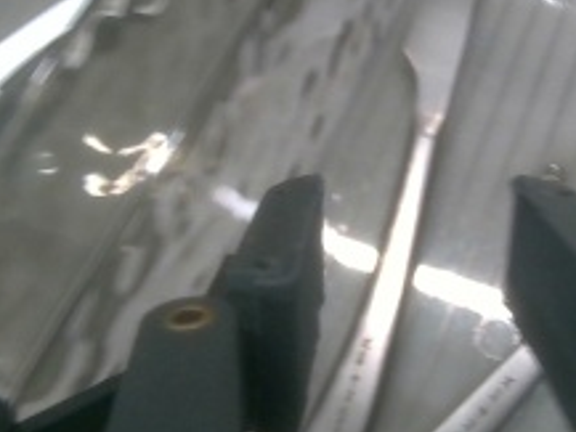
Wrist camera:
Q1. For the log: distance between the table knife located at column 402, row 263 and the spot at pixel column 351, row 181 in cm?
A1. 3.3 centimeters

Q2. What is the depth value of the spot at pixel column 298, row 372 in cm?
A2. 7.8 centimeters

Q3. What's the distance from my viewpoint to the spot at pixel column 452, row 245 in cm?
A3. 17.6 centimeters

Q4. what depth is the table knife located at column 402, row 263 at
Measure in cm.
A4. 17.6 centimeters

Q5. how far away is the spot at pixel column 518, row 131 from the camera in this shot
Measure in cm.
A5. 18.4 centimeters

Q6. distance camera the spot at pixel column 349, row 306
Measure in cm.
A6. 17.7 centimeters

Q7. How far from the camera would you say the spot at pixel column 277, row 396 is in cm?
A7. 7.8 centimeters

